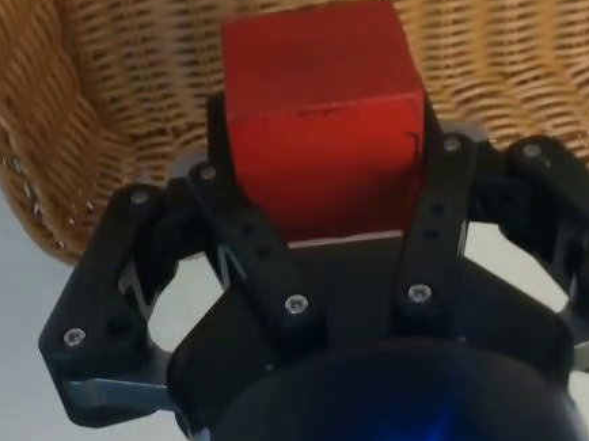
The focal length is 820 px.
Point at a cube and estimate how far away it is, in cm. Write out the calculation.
Location: (322, 117)
Opposite edges: (229, 135), (425, 109)
Size in the image = sqrt((425 - 229)^2 + (135 - 109)^2) = 198 px
Actual size ≈ 4.1 cm
Distance from the camera = focal length * actual size / size in the image = 820 * 4.1 / 198 = 17.0 cm
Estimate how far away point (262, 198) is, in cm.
18.4
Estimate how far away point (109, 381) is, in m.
0.15
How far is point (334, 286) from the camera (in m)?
0.15
